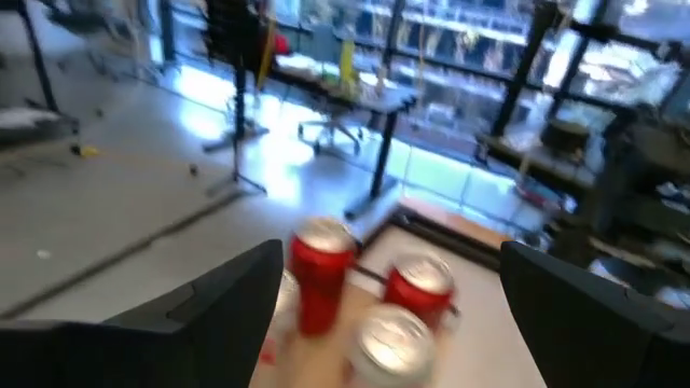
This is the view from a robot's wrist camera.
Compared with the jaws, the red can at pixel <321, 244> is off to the left.
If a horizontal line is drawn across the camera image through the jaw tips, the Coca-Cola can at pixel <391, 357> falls below it.
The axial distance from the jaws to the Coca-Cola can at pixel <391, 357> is 0.083 m.
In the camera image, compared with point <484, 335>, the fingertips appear higher.
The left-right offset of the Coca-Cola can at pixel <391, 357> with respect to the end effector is 0.018 m to the right.
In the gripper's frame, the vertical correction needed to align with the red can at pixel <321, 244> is 0.094 m down.
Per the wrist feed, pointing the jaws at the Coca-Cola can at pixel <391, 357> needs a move down.
